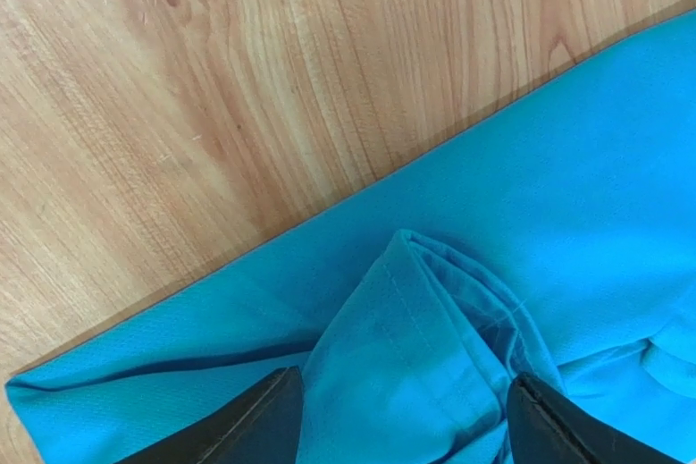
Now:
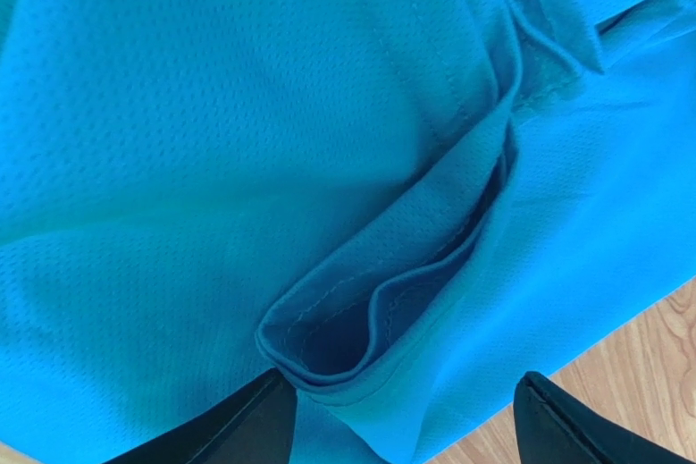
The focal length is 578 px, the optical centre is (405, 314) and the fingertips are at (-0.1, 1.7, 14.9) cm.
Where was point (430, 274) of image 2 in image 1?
out of view
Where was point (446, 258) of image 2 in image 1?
out of view
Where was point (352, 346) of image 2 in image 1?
out of view
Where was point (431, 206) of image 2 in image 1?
out of view
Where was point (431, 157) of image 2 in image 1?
[454, 448]
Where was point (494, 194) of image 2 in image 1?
out of view
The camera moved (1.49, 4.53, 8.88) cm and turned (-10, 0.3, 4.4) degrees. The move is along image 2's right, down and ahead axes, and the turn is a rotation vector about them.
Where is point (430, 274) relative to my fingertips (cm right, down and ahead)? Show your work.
In image 1: out of view, so can't triangulate
Depth by eye: about 15.8 cm
Right of the camera = (x - centre x) * depth / focal length = (430 - 405) * 15.8 / 578 = 0.7 cm
Down from the camera = (y - centre y) * depth / focal length = (274 - 314) * 15.8 / 578 = -1.1 cm
From the fingertips = (right, down, depth) - fingertips = (0.7, -1.1, 15.8) - (-0.1, 1.7, 14.9) = (0.8, -2.8, 0.9) cm
Would the fingertips close on that exact spot? no
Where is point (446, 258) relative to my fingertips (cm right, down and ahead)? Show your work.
In image 1: out of view, so can't triangulate
Depth by eye: about 15.8 cm
Right of the camera = (x - centre x) * depth / focal length = (446 - 405) * 15.8 / 578 = 1.1 cm
Down from the camera = (y - centre y) * depth / focal length = (258 - 314) * 15.8 / 578 = -1.5 cm
From the fingertips = (right, down, depth) - fingertips = (1.1, -1.5, 15.8) - (-0.1, 1.7, 14.9) = (1.2, -3.2, 0.9) cm
Would the fingertips close on that exact spot? no
